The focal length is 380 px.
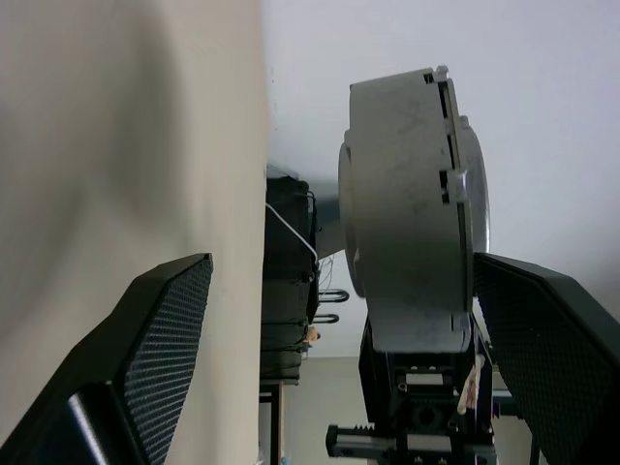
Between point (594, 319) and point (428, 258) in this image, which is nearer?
point (594, 319)

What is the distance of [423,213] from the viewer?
0.303ft

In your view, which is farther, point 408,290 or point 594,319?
point 408,290

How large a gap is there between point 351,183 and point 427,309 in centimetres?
4.0

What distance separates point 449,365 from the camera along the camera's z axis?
0.177 metres

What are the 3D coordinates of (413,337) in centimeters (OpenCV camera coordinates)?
(3.0, 2.9, 10.8)

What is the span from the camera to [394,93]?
0.343 ft

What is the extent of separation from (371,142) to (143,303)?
6.6 centimetres

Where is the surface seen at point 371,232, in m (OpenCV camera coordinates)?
(0.016, -0.001, 0.095)

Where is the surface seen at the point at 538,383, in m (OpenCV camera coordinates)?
(0.045, 0.029, 0.073)

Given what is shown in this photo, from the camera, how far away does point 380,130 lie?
3.92 inches

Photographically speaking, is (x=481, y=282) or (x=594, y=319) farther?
(x=481, y=282)

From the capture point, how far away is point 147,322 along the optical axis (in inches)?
2.49

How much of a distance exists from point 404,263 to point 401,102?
4.4cm

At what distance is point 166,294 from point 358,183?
0.052 metres

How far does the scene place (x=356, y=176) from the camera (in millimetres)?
96

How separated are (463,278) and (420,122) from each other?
0.137ft

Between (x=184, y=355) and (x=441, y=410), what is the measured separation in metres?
0.140

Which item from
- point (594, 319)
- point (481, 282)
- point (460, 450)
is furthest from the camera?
point (460, 450)

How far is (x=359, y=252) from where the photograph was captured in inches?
3.84

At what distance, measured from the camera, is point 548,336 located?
0.223 feet

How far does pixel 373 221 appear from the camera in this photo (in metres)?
0.095

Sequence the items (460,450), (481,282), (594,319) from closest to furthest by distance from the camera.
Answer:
(594,319), (481,282), (460,450)
